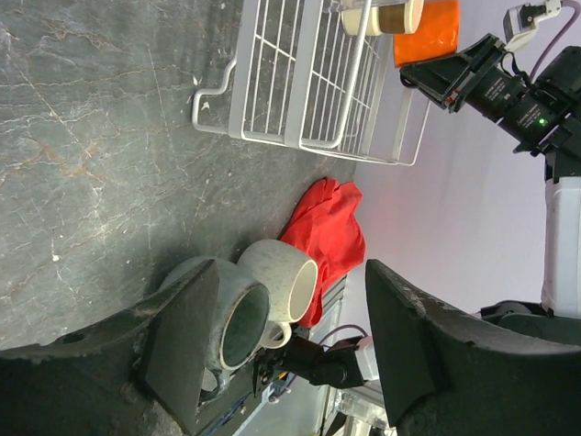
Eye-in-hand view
<question>How far would I have to move to get from the surface at [497, 42] to the surface at [421, 64] in a straight line, in inches?</question>
<answer>3.8</answer>
<question>Find the distance between the surface at [184, 270] and the camera. Measure in inches.</question>
<answer>12.5</answer>
<question>Find the distance between the surface at [145, 200] and the camera. Measure in inches.</question>
<answer>11.7</answer>
